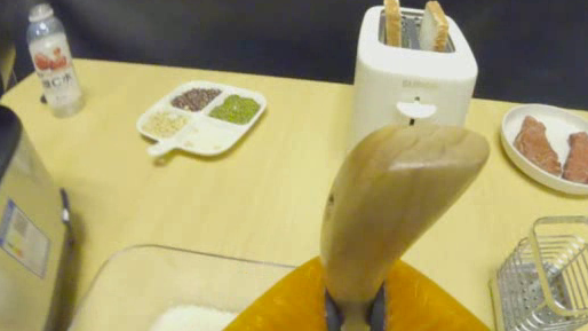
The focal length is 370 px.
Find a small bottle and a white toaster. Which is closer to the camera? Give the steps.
Small bottle: pixel (49, 48), depth: about 39.2 cm
White toaster: pixel (410, 83), depth: about 34.3 cm
Comparison: 34.3 < 39.2
Closer: white toaster
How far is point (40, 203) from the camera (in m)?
0.23
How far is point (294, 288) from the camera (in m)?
0.11
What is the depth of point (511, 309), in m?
0.23
